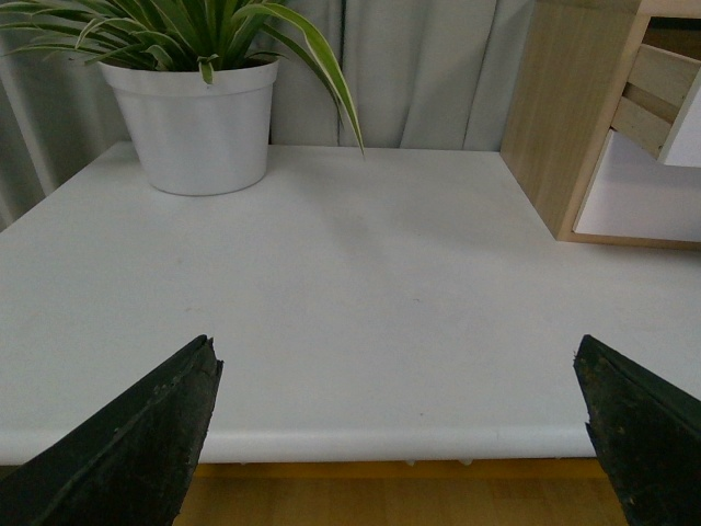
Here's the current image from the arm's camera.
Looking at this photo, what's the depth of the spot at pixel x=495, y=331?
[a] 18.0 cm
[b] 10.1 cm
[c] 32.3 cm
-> [c]
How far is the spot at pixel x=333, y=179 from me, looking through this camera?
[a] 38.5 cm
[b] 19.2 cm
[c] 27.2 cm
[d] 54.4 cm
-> [d]
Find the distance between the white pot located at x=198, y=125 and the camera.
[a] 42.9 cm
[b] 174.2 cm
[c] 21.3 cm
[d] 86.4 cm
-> [a]
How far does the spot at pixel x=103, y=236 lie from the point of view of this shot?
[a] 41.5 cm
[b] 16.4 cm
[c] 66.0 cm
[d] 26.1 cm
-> [a]
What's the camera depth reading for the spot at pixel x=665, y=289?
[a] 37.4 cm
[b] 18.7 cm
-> [a]
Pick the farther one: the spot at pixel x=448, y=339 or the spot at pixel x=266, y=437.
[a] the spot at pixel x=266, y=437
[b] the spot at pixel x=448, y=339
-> [b]
